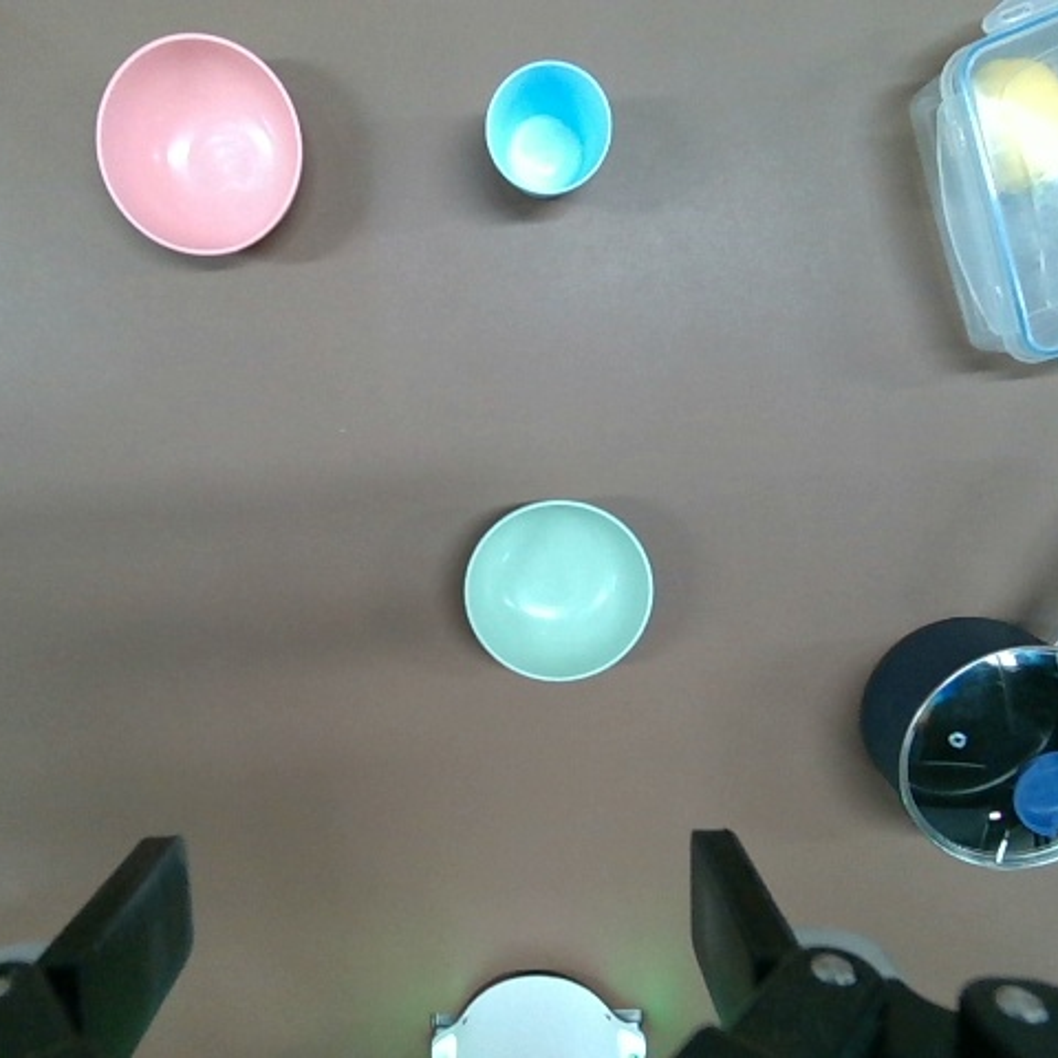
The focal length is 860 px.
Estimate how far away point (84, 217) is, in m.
0.613
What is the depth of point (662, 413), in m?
0.630
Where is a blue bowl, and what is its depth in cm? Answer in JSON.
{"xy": [549, 111], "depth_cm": 57.2}
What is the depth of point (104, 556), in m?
0.669
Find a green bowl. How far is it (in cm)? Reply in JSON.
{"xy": [560, 589], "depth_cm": 66.0}
